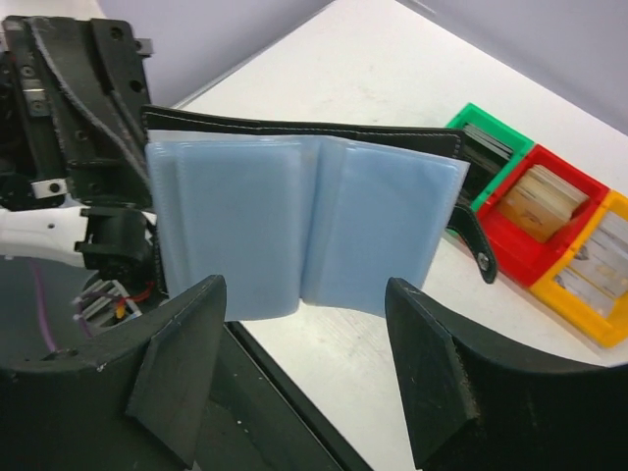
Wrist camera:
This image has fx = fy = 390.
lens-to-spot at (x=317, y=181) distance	17.1cm
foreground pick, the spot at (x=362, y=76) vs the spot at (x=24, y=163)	the spot at (x=24, y=163)
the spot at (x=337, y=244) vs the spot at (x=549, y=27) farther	the spot at (x=549, y=27)
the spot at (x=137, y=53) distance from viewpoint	22.5cm
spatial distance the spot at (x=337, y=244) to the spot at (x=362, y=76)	65.7cm
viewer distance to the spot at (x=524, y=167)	57.3cm
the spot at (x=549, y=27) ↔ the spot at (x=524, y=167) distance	29.7cm
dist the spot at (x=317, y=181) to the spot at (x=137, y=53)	14.4cm
